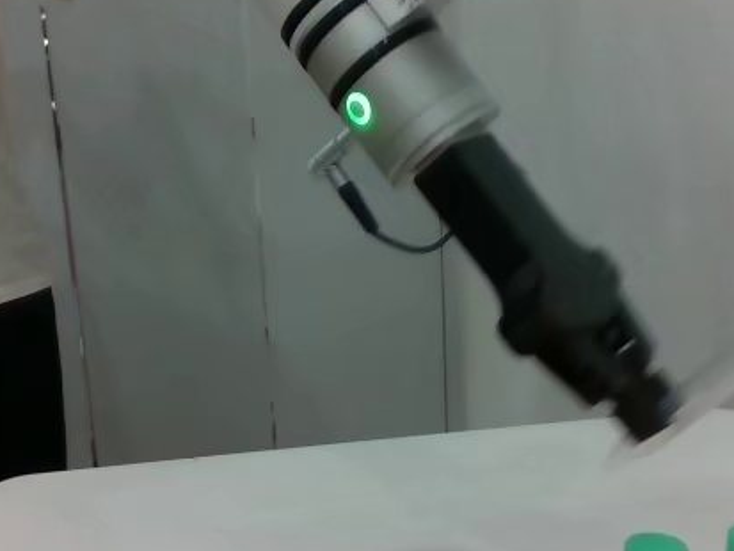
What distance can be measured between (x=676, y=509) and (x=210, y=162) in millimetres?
1273

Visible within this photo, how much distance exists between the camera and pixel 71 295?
186.4 cm

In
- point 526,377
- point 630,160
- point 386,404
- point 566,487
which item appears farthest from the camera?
point 386,404

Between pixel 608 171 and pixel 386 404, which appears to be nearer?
pixel 608 171

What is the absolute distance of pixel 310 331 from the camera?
6.092 feet

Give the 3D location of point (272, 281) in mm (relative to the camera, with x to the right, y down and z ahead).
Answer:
(-162, 11, 1847)

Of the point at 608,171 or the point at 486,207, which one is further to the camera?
the point at 608,171

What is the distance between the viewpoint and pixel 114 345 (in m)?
1.860

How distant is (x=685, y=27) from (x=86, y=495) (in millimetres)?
680

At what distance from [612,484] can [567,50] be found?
66.9 cm

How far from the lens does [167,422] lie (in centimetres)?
187.5

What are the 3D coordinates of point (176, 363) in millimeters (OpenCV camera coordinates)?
(-330, 153, 1863)

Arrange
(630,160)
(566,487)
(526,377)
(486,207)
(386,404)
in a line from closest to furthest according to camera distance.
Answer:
(486,207) → (566,487) → (630,160) → (526,377) → (386,404)

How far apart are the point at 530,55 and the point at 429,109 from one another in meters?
0.959

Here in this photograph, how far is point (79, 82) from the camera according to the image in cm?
181.6

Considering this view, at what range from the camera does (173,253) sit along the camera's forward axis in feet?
6.046

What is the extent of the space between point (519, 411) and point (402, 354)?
410 millimetres

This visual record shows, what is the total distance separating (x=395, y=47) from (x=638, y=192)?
0.704 m

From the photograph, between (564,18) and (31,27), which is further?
(31,27)

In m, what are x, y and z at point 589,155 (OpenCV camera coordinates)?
(0.249, -0.135, 1.214)

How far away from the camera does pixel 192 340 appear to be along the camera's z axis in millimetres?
1859

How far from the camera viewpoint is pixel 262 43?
1.790m

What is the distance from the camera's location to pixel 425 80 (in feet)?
1.483
